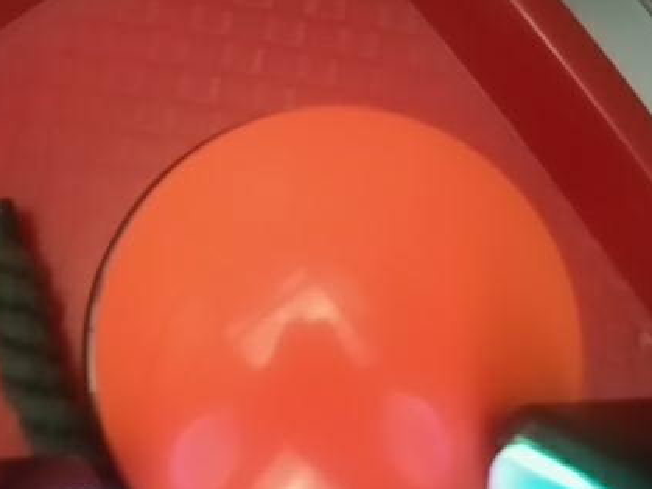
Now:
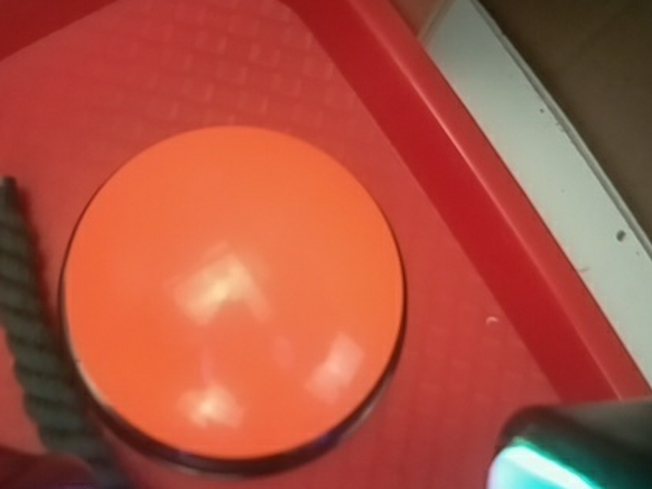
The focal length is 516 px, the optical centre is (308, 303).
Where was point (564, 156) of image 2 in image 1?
out of view
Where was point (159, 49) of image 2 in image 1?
[186, 7]
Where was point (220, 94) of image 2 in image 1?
[272, 61]
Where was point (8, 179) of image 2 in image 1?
[3, 203]
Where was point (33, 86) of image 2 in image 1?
[25, 72]
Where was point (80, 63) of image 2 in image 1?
[84, 35]
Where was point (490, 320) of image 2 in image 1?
[642, 336]
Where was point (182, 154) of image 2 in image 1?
[248, 154]
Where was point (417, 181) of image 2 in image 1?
[539, 159]
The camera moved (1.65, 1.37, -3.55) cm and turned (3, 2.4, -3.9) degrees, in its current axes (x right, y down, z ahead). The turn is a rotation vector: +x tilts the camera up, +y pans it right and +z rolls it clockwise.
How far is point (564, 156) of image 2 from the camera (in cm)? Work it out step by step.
In image 1: out of view, so can't triangulate
Estimated depth ≈ 16.9 cm
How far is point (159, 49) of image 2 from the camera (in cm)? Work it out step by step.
In image 1: (186, 7)
Lens distortion: too large to triangulate
Estimated depth ≈ 14.8 cm
